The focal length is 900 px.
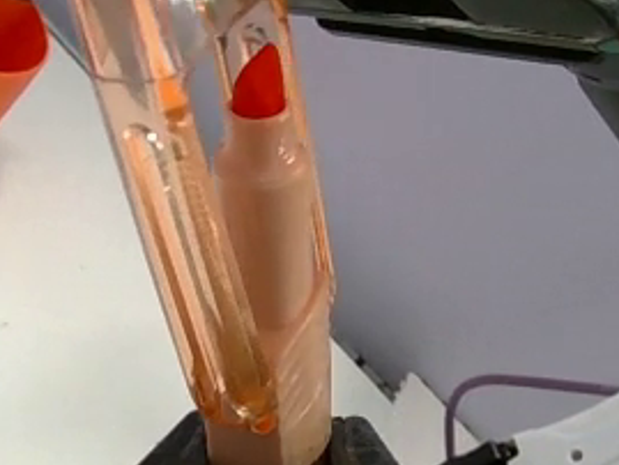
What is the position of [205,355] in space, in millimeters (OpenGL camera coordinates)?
(-12, -14, -101)

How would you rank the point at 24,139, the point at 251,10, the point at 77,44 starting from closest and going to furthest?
the point at 251,10
the point at 24,139
the point at 77,44

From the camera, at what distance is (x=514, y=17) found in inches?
4.42

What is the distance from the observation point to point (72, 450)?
1.563 feet

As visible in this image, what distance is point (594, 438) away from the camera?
0.465 meters

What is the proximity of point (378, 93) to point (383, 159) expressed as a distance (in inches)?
2.20

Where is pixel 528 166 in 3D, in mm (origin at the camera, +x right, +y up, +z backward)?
(179, 52, -747)

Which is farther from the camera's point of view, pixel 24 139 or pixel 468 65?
pixel 468 65

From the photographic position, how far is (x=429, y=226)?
784 mm

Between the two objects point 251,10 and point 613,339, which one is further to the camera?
point 613,339

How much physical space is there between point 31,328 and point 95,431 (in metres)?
0.072

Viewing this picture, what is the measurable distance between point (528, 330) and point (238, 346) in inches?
28.13

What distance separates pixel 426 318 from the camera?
80.7cm

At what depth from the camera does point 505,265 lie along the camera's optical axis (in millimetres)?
775

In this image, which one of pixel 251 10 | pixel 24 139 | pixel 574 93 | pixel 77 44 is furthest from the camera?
pixel 77 44

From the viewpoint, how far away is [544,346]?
2.570 feet

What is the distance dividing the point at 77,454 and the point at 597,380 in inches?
19.04

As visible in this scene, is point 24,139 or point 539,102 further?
point 539,102

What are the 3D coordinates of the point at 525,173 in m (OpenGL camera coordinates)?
(0.178, 0.047, -0.748)

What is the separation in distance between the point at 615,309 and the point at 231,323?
0.712 m

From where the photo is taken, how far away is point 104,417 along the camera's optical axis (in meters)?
0.510

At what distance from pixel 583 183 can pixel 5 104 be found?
0.451 meters

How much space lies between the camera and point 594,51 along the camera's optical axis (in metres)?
0.129
